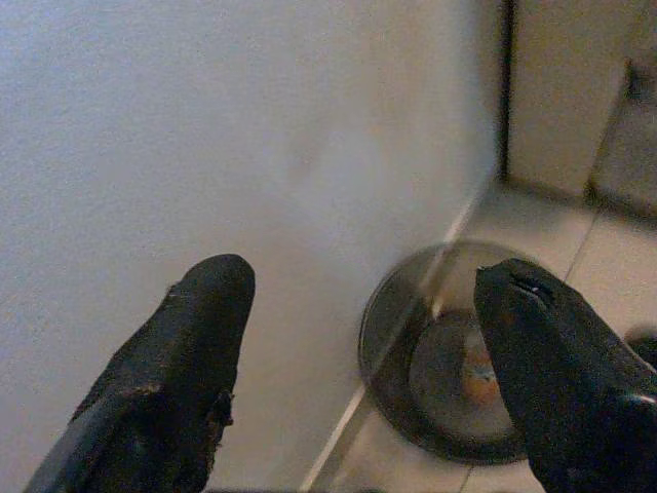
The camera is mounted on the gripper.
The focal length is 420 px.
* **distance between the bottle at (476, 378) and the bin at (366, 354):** 177mm
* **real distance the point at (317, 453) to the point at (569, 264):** 471mm
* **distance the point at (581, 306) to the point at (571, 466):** 26mm
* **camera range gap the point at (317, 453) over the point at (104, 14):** 390mm
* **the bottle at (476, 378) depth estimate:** 577mm
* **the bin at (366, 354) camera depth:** 515mm
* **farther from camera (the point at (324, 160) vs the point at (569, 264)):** The point at (569, 264)
